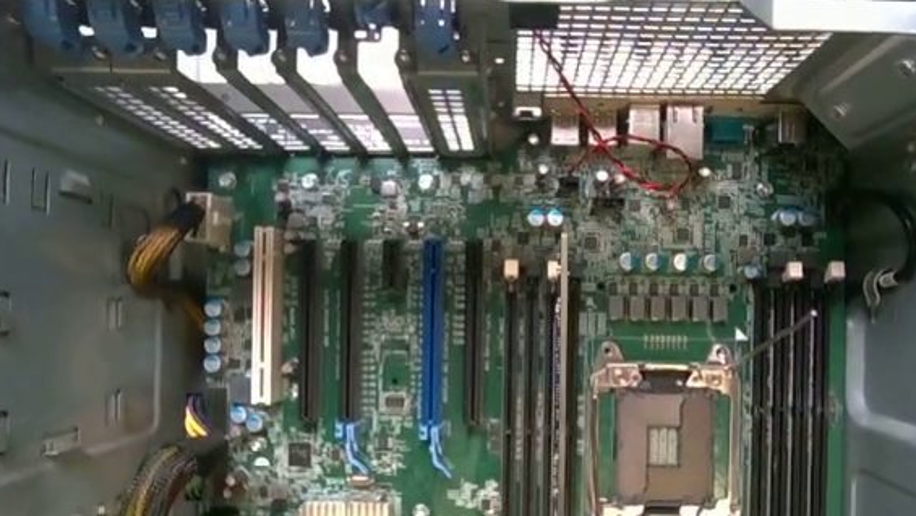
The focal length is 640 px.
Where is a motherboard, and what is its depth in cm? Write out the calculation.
Location: (464, 359)
Edges: (227, 410), (842, 370)
Size in pixels = sqrt((842 - 227)^2 + (410 - 370)^2) = 616 px
True size ≈ 30.7 cm
Distance from the camera = focal length * true size / size in pixels = 640 * 30.7 / 616 = 31.9 cm
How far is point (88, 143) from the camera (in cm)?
24.2
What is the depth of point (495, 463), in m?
0.32
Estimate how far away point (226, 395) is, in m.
0.32
